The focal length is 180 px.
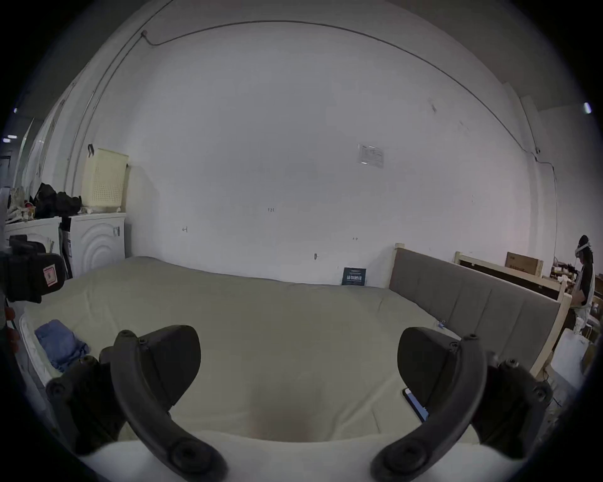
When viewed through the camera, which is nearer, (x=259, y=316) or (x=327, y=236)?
(x=259, y=316)

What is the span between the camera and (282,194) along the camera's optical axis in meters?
1.170

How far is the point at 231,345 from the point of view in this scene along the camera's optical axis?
1.559ft

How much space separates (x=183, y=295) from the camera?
70.8 centimetres

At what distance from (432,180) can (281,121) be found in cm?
134.8

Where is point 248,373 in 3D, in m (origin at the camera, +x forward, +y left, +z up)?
(0.380, 0.142, -0.354)

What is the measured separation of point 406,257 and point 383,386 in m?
0.896

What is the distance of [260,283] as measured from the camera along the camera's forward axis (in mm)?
1079

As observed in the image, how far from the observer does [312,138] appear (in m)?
1.135

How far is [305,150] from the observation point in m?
1.143

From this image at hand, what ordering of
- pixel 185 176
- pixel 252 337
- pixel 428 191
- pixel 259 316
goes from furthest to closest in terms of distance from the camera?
pixel 428 191 → pixel 185 176 → pixel 259 316 → pixel 252 337

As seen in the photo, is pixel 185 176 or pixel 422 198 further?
pixel 422 198

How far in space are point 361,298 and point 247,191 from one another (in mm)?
1003

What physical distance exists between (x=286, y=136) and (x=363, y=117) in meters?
0.645

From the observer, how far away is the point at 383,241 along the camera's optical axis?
4.171ft

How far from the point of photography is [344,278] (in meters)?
1.271

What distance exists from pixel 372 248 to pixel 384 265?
176 mm

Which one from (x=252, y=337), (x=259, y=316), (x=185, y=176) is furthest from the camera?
(x=185, y=176)

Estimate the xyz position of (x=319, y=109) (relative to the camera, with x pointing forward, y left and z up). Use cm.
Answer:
(110.5, -13.2, 99.5)

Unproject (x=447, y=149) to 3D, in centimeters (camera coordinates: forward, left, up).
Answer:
(122.4, -144.9, 91.3)

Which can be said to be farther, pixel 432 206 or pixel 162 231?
pixel 432 206

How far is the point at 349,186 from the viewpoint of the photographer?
120.2cm

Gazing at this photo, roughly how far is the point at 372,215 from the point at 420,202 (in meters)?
0.490
